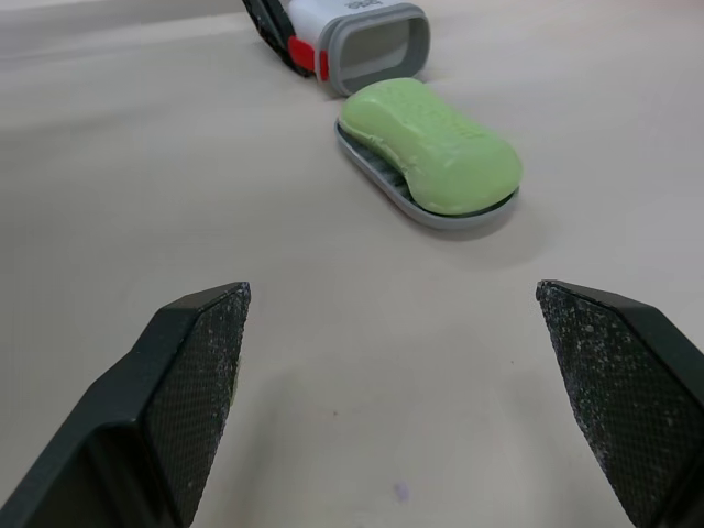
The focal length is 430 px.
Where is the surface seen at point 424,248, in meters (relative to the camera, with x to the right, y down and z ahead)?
(0.028, -0.007, 0.172)

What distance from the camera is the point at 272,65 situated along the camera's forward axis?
0.964 feet

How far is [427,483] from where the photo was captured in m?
0.107

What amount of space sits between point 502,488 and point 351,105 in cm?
16.8

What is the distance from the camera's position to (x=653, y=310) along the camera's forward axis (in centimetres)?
7.4

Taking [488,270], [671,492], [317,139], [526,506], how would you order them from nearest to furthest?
[671,492] < [526,506] < [488,270] < [317,139]

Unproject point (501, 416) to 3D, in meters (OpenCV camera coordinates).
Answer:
(0.040, 0.042, 0.118)

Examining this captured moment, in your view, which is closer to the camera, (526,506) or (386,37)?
(526,506)

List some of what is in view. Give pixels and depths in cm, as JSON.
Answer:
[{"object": "grey tray", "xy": [441, 215], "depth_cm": 16.9}]

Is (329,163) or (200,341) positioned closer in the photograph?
(200,341)

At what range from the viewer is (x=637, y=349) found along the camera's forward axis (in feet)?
0.222

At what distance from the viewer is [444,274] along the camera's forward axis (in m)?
0.161

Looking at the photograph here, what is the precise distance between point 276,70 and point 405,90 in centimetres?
12.9

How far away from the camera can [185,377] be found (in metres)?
0.066

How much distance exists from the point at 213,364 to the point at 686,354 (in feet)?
0.255

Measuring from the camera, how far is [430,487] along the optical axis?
0.349 feet

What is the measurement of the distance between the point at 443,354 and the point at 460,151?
78 mm

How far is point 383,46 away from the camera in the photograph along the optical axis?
0.249 meters
